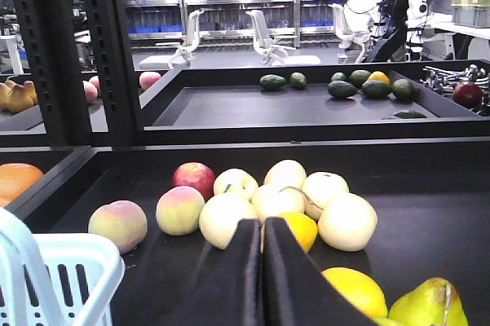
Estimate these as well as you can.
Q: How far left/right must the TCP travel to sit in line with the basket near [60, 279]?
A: 7.0 in to the left
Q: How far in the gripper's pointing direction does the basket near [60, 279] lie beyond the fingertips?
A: approximately 8.0 in
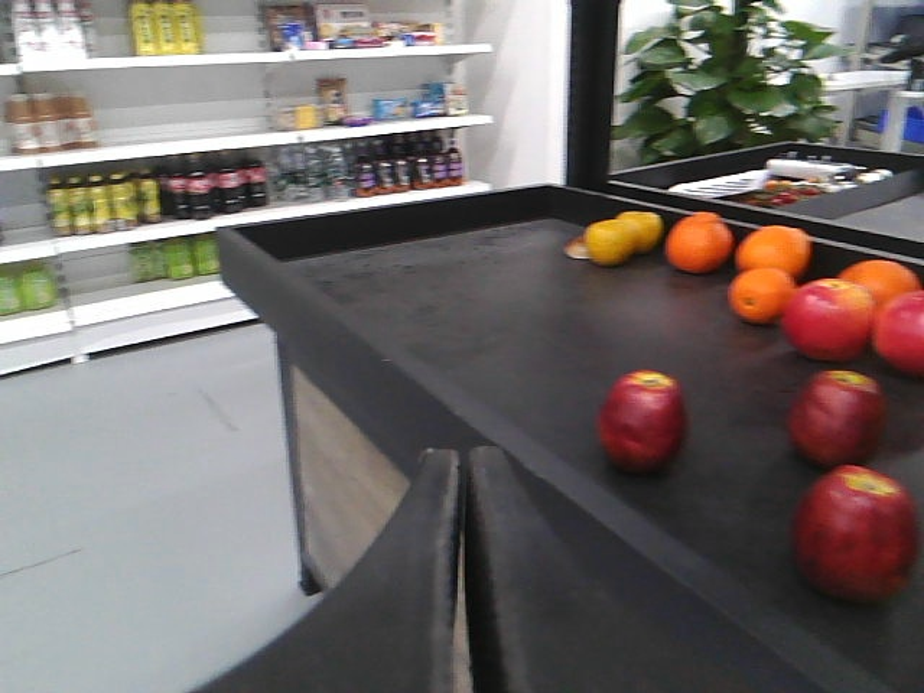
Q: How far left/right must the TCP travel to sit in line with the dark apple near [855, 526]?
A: 9.5 in to the right
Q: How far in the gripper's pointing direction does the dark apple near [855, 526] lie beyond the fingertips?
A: approximately 10.1 in
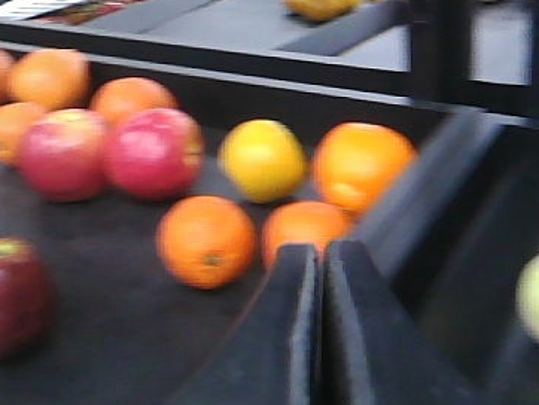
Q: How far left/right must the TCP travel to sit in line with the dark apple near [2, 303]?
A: 8.2 in to the left
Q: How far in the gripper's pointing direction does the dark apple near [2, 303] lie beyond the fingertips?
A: approximately 12.7 in
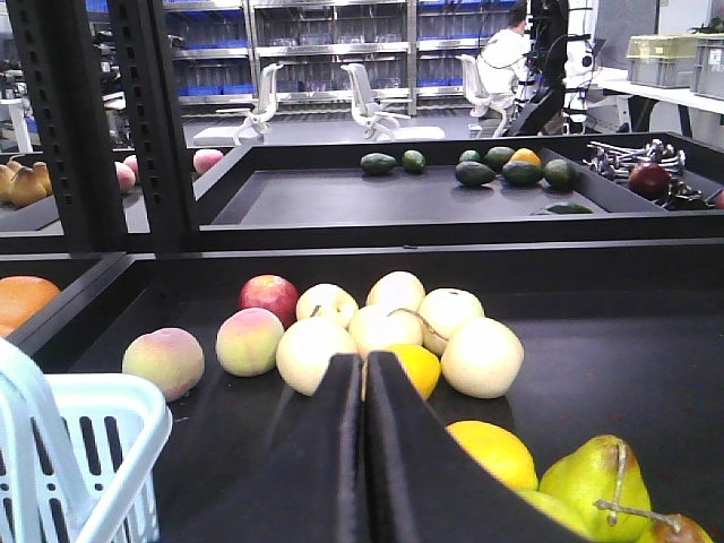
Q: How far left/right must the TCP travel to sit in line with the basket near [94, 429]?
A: 6.7 in to the left
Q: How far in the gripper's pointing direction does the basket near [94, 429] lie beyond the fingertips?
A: approximately 8.0 in
